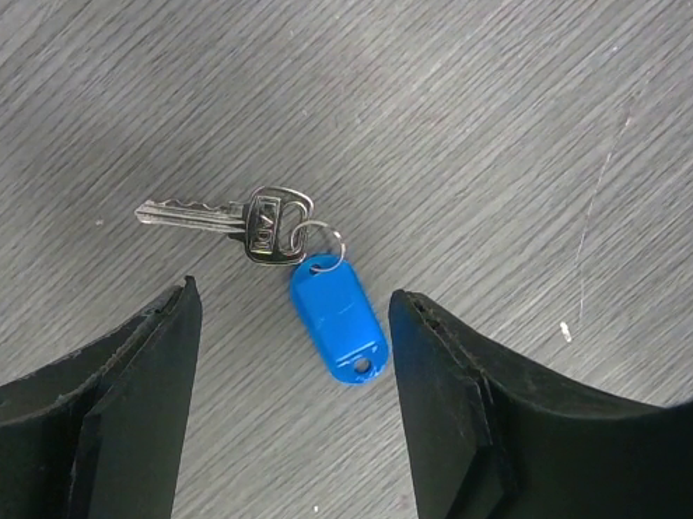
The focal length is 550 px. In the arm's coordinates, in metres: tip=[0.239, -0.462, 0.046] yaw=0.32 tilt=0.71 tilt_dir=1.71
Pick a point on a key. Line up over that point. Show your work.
Key: at (251, 221)
Where the gripper would land: (286, 280)
Gap right in the picture ≈ -0.010 m
Gap up in the picture ≈ 0.019 m
Picture right, in the arm's axes = (cos(yaw), sin(yaw)) = (cos(0.32), sin(0.32)) = (0.949, 0.315)
Picture up, in the arm's axes = (-sin(yaw), cos(yaw)) = (-0.315, 0.949)
Move = gap right · picture right + gap up · picture up = -0.010 · (0.949, 0.315) + 0.019 · (-0.315, 0.949) = (-0.015, 0.015) m
Goal = tip + move = (0.239, -0.462) + (-0.015, 0.015) = (0.224, -0.447) m
Length of the move = √((-0.015)² + 0.015²) = 0.021 m
Lined up already (within 0.02 m)? 0.021 ≥ 0.02, so no
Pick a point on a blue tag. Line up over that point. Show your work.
Blue tag: at (332, 304)
Where the gripper would land: (286, 280)
Gap right in the picture ≈ 0.015 m
Gap up in the picture ≈ -0.007 m
Picture right, in the arm's axes = (cos(yaw), sin(yaw)) = (cos(0.32), sin(0.32)) = (0.949, 0.315)
Picture up, in the arm's axes = (-sin(yaw), cos(yaw)) = (-0.315, 0.949)
Move = gap right · picture right + gap up · picture up = 0.015 · (0.949, 0.315) + (-0.007) · (-0.315, 0.949) = (0.016, -0.002) m
Goal = tip + move = (0.239, -0.462) + (0.016, -0.002) = (0.255, -0.464) m
Length of the move = √(0.016² + (-0.002)²) = 0.016 m
Lined up already (within 0.02 m)? 0.016 < 0.02, so yes
